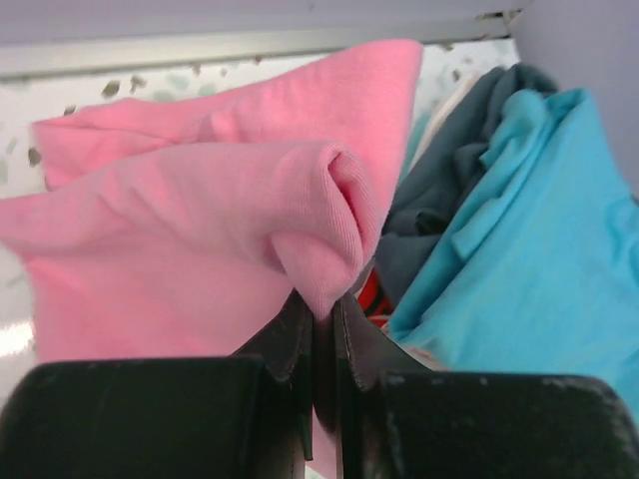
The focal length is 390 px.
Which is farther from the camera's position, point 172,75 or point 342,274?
point 172,75

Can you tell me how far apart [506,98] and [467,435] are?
1.019 ft

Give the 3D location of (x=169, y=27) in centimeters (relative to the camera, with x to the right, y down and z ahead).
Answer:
(-12.0, -16.6, 29.5)

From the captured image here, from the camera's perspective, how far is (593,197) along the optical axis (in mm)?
275

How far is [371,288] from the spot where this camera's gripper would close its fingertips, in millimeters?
152

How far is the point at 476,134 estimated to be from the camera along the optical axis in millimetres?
299

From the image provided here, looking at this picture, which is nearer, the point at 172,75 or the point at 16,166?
the point at 16,166

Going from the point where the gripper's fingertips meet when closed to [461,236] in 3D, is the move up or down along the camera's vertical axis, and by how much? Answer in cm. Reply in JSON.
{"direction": "up", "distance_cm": 2.4}

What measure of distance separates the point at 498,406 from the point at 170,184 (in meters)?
0.171

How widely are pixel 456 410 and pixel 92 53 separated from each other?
0.338 meters

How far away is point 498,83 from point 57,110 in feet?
1.049

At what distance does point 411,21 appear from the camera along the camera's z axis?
1.282ft

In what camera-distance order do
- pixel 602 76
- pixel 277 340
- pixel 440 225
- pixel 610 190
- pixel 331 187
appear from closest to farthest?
1. pixel 277 340
2. pixel 331 187
3. pixel 440 225
4. pixel 610 190
5. pixel 602 76

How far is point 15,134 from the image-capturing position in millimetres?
253

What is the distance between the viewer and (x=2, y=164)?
9.77 inches

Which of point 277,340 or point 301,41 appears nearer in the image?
point 277,340

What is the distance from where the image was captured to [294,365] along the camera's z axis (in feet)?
0.234

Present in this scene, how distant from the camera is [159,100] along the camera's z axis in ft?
0.943

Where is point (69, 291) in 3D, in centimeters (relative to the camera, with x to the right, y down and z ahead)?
(-14.9, 2.7, 22.5)

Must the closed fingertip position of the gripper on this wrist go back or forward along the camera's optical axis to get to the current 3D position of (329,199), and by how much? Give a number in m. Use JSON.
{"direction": "back", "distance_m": 0.037}

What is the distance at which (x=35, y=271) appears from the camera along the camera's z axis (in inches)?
8.89

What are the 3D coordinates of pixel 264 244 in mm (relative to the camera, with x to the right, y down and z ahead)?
(-24, 0, 147)

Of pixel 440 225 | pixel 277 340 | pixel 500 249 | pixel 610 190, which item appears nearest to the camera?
pixel 277 340

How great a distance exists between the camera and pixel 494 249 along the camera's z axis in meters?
0.235

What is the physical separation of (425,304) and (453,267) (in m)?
0.029

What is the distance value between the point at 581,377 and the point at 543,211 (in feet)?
0.800

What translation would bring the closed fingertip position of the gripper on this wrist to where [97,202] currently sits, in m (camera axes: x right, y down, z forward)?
(-0.114, -0.040, 0.047)
